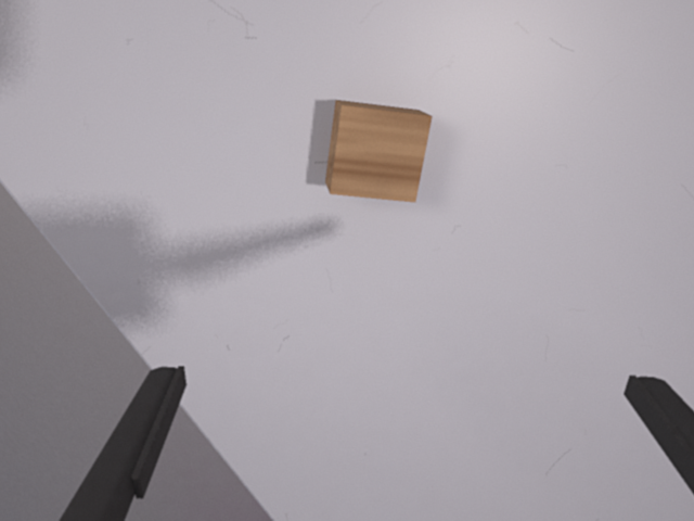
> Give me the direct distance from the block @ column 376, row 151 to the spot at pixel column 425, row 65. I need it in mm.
41 millimeters
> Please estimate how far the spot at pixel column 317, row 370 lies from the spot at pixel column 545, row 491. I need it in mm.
157 millimeters
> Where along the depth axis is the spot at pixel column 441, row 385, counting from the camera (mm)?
274 millimeters
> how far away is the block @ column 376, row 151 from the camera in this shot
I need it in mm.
205 millimeters
